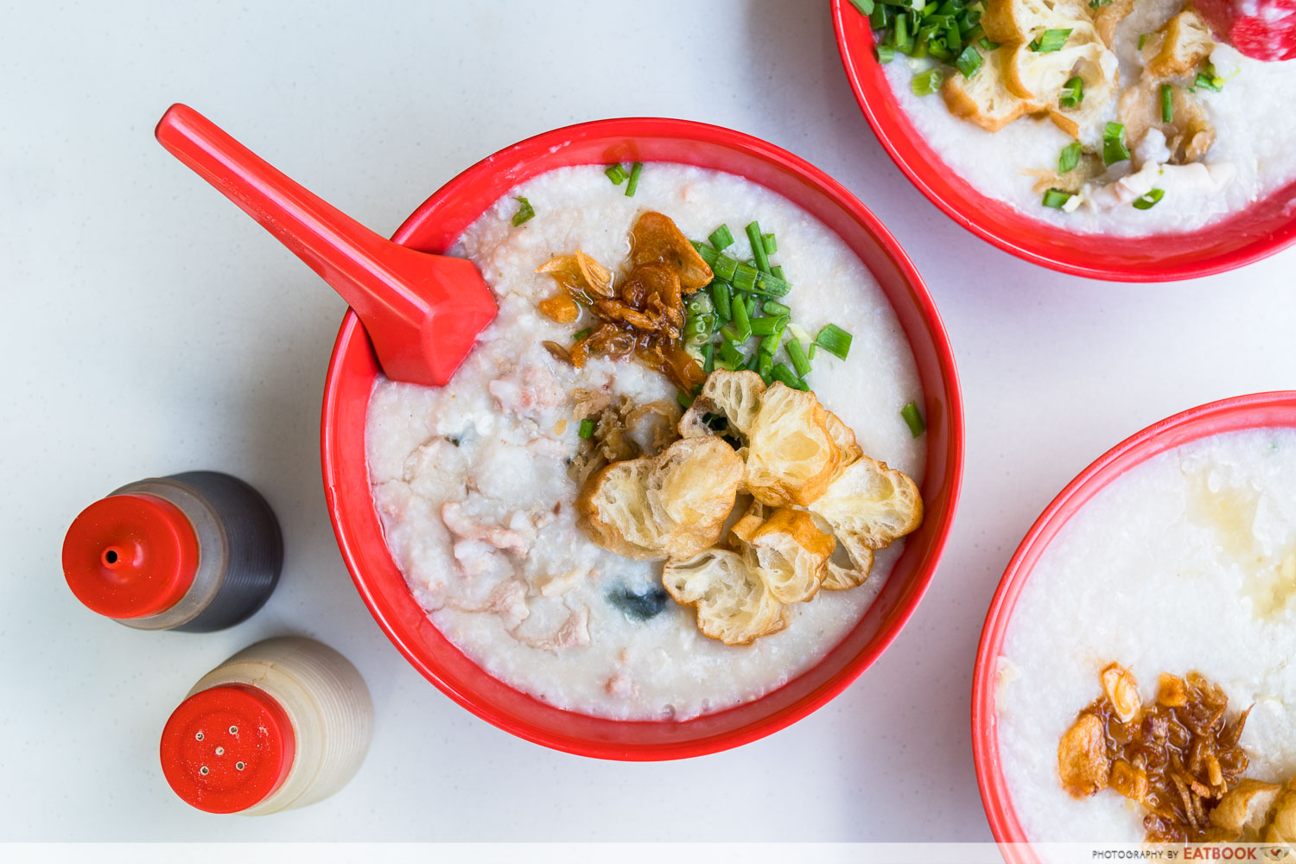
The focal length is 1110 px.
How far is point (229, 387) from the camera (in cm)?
37.2
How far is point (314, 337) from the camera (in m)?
0.369
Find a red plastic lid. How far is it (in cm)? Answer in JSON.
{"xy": [130, 555], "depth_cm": 30.1}
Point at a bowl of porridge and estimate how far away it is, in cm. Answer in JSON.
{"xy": [653, 446], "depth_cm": 32.5}
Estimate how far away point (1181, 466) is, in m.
0.335
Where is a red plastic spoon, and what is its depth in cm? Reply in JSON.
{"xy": [349, 256], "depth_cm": 28.6}
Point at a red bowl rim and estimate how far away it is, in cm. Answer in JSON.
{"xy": [917, 579], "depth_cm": 31.0}
